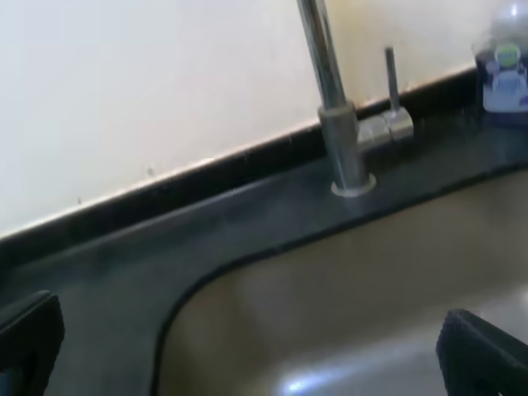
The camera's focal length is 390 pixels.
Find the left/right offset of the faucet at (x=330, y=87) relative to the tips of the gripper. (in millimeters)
Right: 70 mm.
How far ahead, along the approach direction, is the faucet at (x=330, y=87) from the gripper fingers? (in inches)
11.8 in.
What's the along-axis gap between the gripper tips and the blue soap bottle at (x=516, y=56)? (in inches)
13.7 in.
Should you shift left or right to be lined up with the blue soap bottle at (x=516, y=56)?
Right.
